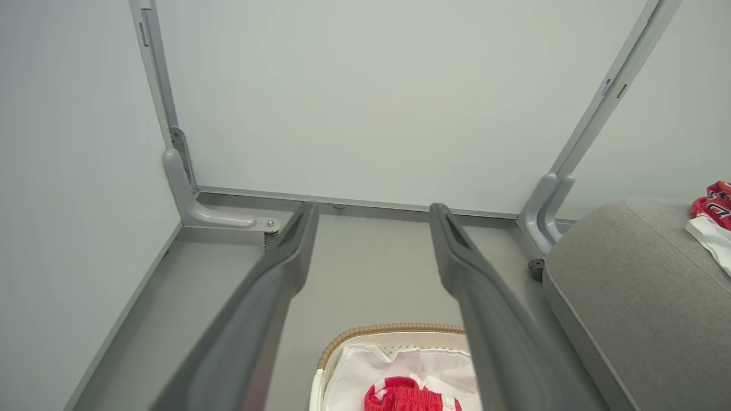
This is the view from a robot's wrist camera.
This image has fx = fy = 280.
<question>Distance from camera to the spot at pixel column 147, row 189 minus distance to the spot at pixel column 103, row 284: what is it? In mm, please.</question>
<answer>about 87 millimeters</answer>
<question>What's the camera's distance to the shorts near column 408, row 397? In mm, please.</question>
<answer>about 375 millimeters</answer>
<question>Compute the norm of the vector from the spot at pixel column 103, row 284 to the shorts near column 408, row 397. In mm, please.</question>
<answer>about 469 millimeters</answer>
<question>I'm wondering how far the spot at pixel column 147, row 189 is from the spot at pixel column 637, row 377. In mm, please.</question>
<answer>about 883 millimeters</answer>
